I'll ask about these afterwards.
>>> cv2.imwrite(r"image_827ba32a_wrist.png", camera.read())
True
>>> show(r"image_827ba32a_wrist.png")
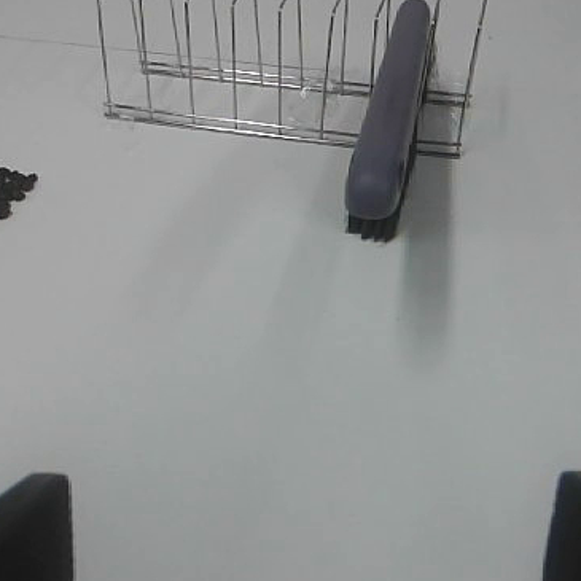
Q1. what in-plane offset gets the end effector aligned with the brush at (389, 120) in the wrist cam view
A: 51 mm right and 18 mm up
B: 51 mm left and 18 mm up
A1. A: 51 mm right and 18 mm up

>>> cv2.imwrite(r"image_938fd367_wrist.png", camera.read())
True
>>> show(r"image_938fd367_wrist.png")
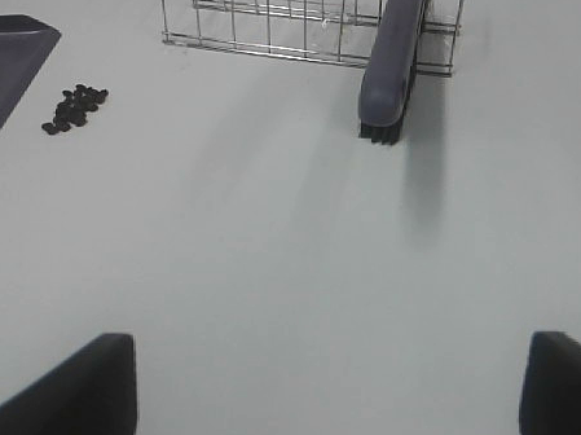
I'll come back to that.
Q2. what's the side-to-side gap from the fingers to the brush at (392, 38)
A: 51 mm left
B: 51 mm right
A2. B: 51 mm right

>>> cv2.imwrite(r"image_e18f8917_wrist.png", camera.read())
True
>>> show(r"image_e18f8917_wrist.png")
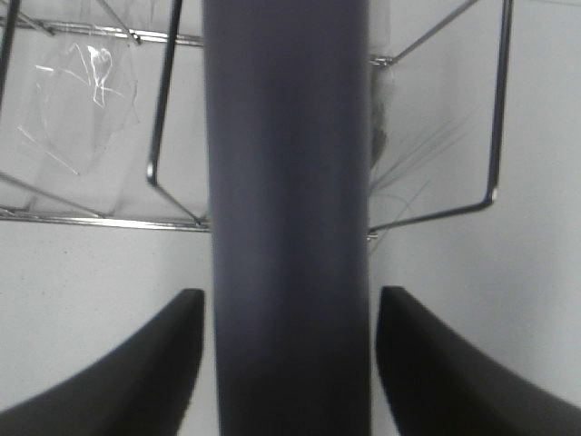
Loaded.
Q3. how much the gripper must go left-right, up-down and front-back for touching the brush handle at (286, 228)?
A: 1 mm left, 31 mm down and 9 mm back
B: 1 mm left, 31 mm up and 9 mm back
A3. B: 1 mm left, 31 mm up and 9 mm back

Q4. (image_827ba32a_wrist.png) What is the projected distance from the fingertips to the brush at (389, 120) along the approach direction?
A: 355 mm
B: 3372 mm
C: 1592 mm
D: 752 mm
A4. A: 355 mm

